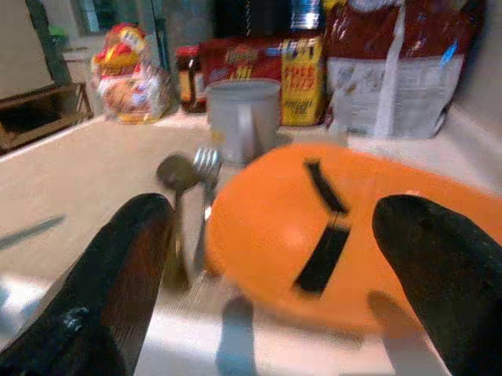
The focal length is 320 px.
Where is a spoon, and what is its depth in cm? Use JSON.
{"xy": [176, 174], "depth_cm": 31.2}
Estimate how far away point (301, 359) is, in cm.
14.6
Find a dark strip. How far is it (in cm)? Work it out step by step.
Position in the image: (312, 280)
Edges: (313, 252), (335, 265)
Size in the image = sqrt((335 - 313)**2 + (265 - 252)**2) = 26 px
Real size ~ 1.6 cm
Depth = focal length * real size / size in the image = 320 * 1.6 / 26 = 19.7 cm
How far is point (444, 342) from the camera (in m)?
0.07
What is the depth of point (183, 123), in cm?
51.0
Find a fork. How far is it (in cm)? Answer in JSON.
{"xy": [208, 157], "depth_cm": 35.0}
